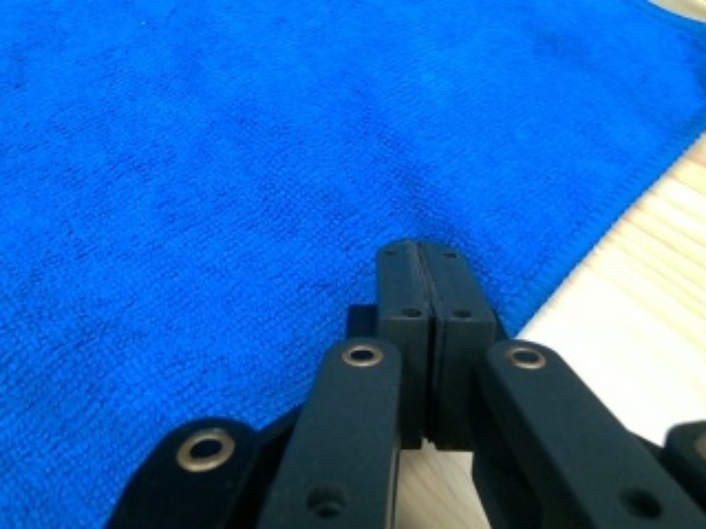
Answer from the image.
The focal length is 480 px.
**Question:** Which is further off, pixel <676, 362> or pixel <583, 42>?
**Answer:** pixel <583, 42>

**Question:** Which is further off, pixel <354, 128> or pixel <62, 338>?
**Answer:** pixel <354, 128>

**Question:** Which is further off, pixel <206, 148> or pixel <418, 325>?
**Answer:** pixel <206, 148>

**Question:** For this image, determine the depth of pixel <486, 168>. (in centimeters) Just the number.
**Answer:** 14.7

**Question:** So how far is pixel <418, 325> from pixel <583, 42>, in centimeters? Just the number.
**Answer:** 15.2

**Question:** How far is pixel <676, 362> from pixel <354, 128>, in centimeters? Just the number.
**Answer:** 11.5

